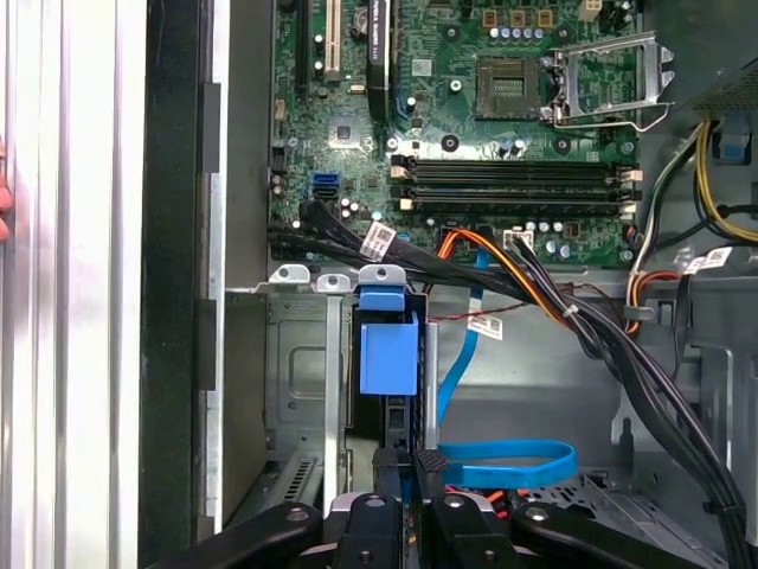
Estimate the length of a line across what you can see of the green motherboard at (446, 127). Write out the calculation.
Physical size ≈ 24.5 cm
Opposite edges: (273, 121), (635, 135)
Size in pixels = √((635 - 273)² + (135 - 121)²) = 362 px
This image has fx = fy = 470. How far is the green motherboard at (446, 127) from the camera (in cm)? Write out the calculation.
Distance = focal length · physical size / size in pixels = 470 · 24.5 / 362 = 31.8 cm
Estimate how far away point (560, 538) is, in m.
0.091
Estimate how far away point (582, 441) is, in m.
0.332
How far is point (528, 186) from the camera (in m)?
0.309
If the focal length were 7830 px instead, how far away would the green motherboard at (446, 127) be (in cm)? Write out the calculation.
Distance = focal length · physical size / size in pixels = 7830 · 24.5 / 362 = 529.9 cm
